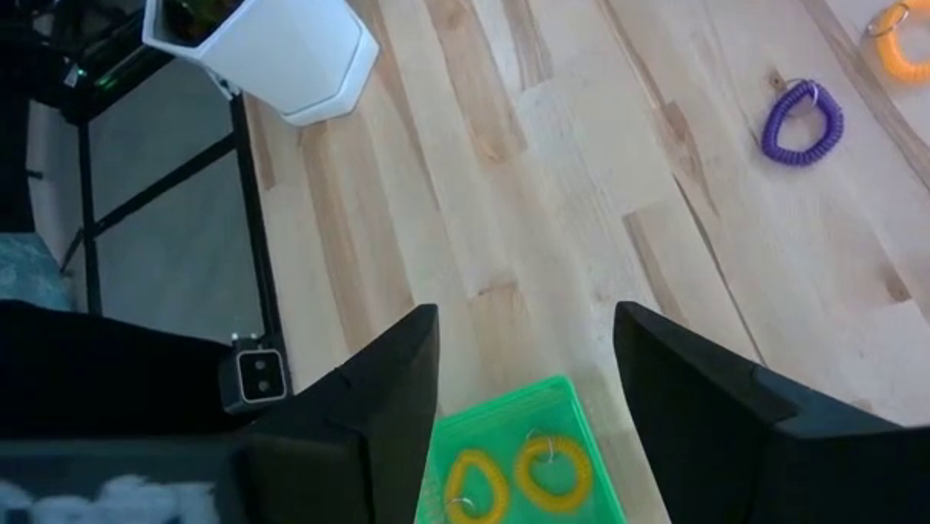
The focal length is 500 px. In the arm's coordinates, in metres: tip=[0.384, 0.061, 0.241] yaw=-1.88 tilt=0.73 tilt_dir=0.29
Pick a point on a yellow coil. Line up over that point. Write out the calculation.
Yellow coil: at (471, 457)
Spot straight below the gripper: (676, 350)
Offset right in the image ~ -0.145 m
Offset up in the image ~ -0.075 m
Image right, in the arm's axes = (cos(yaw), sin(yaw)) = (cos(-1.88), sin(-1.88)) = (-0.304, -0.953)
Image up, in the arm's axes = (-sin(yaw), cos(yaw)) = (0.953, -0.304)
Move = offset right * image right + offset up * image up = -0.145 * (-0.304, -0.953) + (-0.075) * (0.953, -0.304) = (-0.027, 0.161) m
New position = tip + move = (0.384, 0.061) + (-0.027, 0.161) = (0.357, 0.222) m
Length of the move = sqrt((-0.027)**2 + 0.161**2) = 0.163 m
Already lined up (within 0.02 m)? 0.163 >= 0.02, so no
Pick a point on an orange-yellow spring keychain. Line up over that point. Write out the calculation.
Orange-yellow spring keychain: at (929, 0)
Spot straight below the gripper: (676, 350)
Offset right in the image ~ 0.162 m
Offset up in the image ~ 0.206 m
Image right, in the arm's axes = (cos(yaw), sin(yaw)) = (cos(-1.88), sin(-1.88)) = (-0.304, -0.953)
Image up, in the arm's axes = (-sin(yaw), cos(yaw)) = (0.953, -0.304)
Move = offset right * image right + offset up * image up = 0.162 * (-0.304, -0.953) + 0.206 * (0.953, -0.304) = (0.147, -0.217) m
New position = tip + move = (0.384, 0.061) + (0.147, -0.217) = (0.531, -0.156) m
Length of the move = sqrt(0.147**2 + (-0.217)**2) = 0.262 m
Already lined up (within 0.02 m)? 0.262 >= 0.02, so no
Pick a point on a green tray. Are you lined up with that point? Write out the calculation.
Green tray: at (540, 407)
Spot straight below the gripper: (676, 350)
Offset right in the image ~ -0.091 m
Offset up in the image ~ -0.038 m
Image right, in the arm's axes = (cos(yaw), sin(yaw)) = (cos(-1.88), sin(-1.88)) = (-0.304, -0.953)
Image up, in the arm's axes = (-sin(yaw), cos(yaw)) = (0.953, -0.304)
Move = offset right * image right + offset up * image up = -0.091 * (-0.304, -0.953) + (-0.038) * (0.953, -0.304) = (-0.009, 0.098) m
New position = tip + move = (0.384, 0.061) + (-0.009, 0.098) = (0.375, 0.159) m
Length of the move = sqrt((-0.009)**2 + 0.098**2) = 0.098 m
Lined up (within 0.02 m)? 0.098 >= 0.02, so no
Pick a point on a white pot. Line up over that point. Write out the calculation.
White pot: at (292, 48)
Spot straight below the gripper: (676, 350)
Offset right in the image ~ -0.258 m
Offset up in the image ~ 0.237 m
Image right, in the arm's axes = (cos(yaw), sin(yaw)) = (cos(-1.88), sin(-1.88)) = (-0.304, -0.953)
Image up, in the arm's axes = (-sin(yaw), cos(yaw)) = (0.953, -0.304)
Move = offset right * image right + offset up * image up = -0.258 * (-0.304, -0.953) + 0.237 * (0.953, -0.304) = (0.304, 0.174) m
New position = tip + move = (0.384, 0.061) + (0.304, 0.174) = (0.688, 0.235) m
Length of the move = sqrt(0.304**2 + 0.174**2) = 0.350 m
Already lined up (within 0.02 m)? 0.350 >= 0.02, so no
